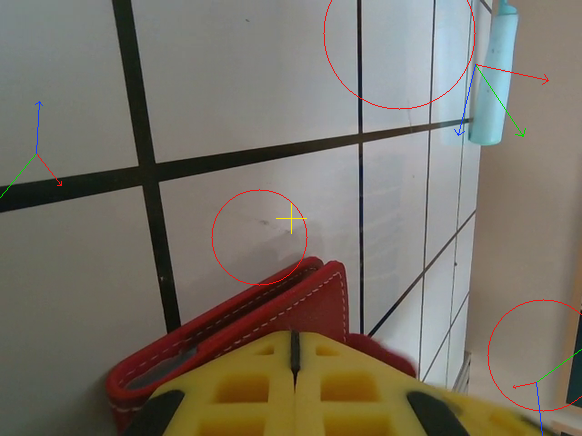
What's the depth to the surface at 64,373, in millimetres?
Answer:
66
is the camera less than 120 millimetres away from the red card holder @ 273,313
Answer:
Yes.
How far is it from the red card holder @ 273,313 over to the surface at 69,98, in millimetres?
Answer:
66
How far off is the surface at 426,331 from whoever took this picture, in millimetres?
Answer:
283
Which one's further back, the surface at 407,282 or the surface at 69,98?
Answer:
surface at 407,282
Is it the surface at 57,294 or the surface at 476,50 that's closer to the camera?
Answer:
surface at 57,294
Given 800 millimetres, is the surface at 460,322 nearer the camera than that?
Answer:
Yes.
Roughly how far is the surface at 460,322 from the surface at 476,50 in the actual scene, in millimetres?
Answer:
280
